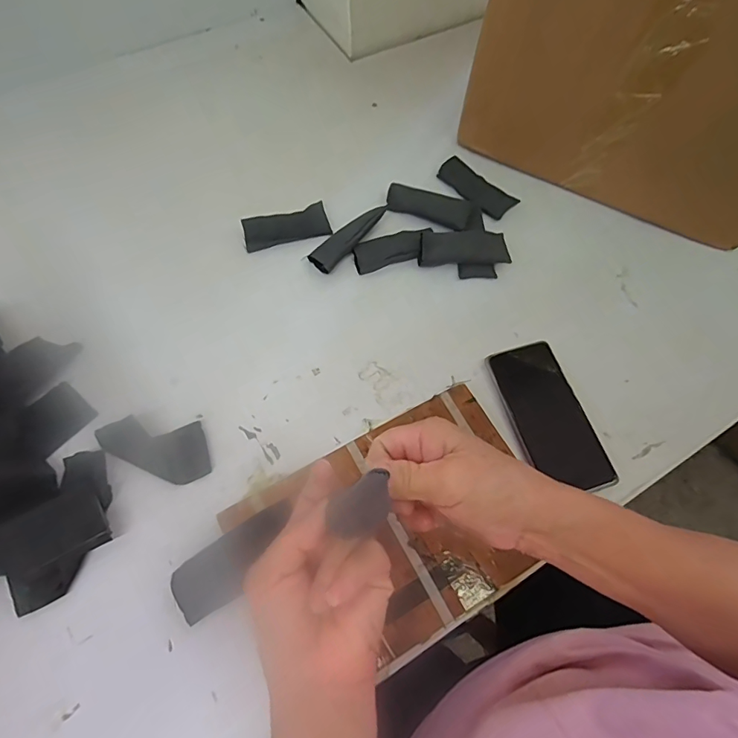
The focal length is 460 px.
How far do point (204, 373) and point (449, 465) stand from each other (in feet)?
1.065

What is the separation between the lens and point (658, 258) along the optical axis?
0.574 m

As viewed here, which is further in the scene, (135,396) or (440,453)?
(135,396)

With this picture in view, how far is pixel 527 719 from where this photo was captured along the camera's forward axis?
0.973ft

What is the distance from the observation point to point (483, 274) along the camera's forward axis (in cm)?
55.1

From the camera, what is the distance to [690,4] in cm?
39.7

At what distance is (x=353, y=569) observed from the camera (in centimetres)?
23.7

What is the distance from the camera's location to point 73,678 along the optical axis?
0.381 m

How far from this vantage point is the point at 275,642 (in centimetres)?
23.0

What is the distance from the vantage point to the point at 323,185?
60.4cm

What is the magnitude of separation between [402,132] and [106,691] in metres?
0.695

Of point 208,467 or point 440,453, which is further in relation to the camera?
point 208,467

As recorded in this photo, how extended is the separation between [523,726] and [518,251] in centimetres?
46.0

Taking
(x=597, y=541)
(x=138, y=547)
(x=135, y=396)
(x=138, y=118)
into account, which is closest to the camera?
(x=597, y=541)

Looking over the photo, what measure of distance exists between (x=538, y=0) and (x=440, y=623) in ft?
1.973

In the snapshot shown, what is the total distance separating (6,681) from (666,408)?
66.6 centimetres

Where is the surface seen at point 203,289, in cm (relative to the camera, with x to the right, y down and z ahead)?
(-19.2, -9.2, 53.9)

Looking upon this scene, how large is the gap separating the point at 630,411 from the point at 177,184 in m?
0.608

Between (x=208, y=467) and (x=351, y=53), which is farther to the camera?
(x=351, y=53)

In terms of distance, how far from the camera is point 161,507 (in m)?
0.434

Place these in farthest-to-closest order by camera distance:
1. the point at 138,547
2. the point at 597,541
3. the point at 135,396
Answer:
the point at 135,396 → the point at 138,547 → the point at 597,541

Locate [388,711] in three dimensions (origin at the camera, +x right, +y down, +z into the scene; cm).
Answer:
(2.0, 35.6, 48.2)

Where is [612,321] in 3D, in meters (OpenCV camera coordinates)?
(0.284, -0.055, 0.541)
